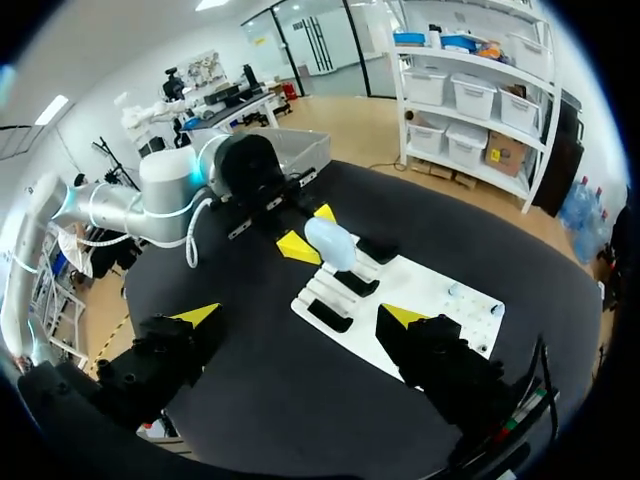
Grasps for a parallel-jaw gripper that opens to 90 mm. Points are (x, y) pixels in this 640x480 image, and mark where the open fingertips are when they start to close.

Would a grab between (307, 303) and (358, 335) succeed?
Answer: Yes

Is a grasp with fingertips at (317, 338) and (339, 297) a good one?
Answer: No

